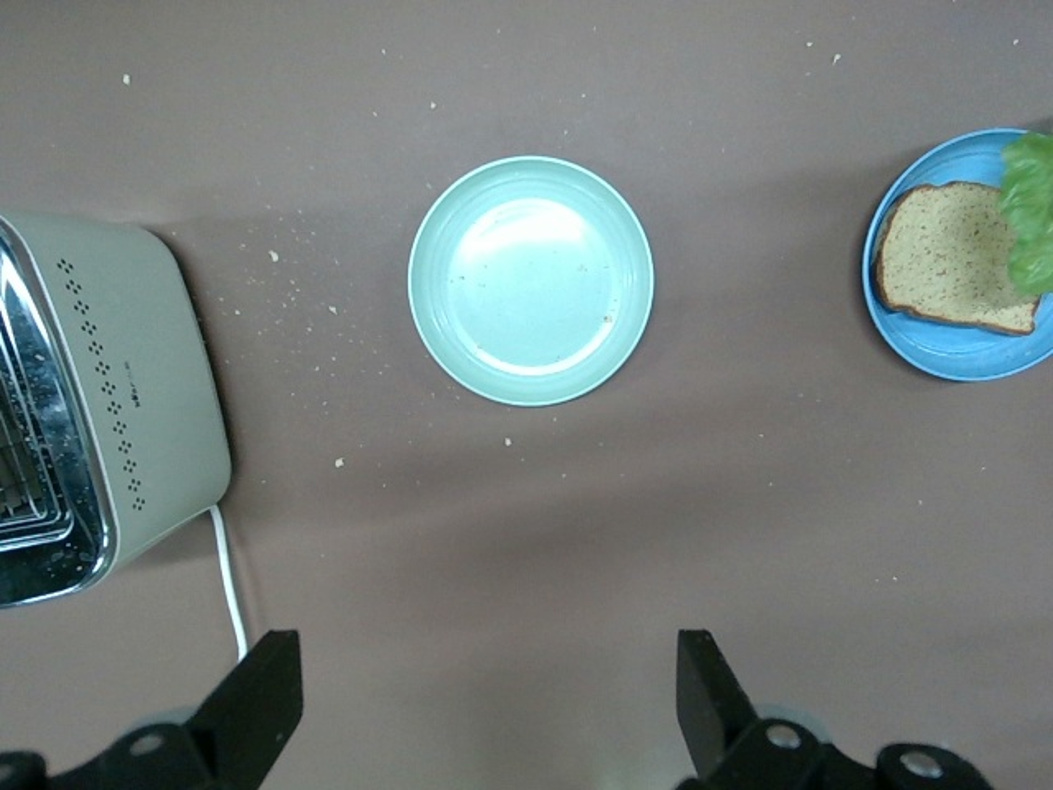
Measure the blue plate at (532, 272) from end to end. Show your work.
Physical size: about 20.0 cm
Opposite edges: (530, 157), (530, 405)
Size in pixels = 405 - 157 = 248 px
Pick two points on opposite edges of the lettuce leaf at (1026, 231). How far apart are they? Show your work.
Physical size: about 12.3 cm
Opposite edges: (1026, 134), (1026, 293)
Size in pixels = 293 - 134 = 159 px
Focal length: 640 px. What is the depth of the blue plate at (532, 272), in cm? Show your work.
Depth = focal length * physical size / size in pixels = 640 * 20.0 / 248 = 51.6 cm
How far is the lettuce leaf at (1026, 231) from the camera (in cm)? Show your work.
Depth = focal length * physical size / size in pixels = 640 * 12.3 / 159 = 49.5 cm
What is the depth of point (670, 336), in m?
0.543
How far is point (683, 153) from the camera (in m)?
0.517
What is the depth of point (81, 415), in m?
0.383
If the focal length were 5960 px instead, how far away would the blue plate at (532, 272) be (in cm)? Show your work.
Depth = focal length * physical size / size in pixels = 5960 * 20.0 / 248 = 480.6 cm
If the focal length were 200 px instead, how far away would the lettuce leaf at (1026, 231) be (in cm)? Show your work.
Depth = focal length * physical size / size in pixels = 200 * 12.3 / 159 = 15.5 cm
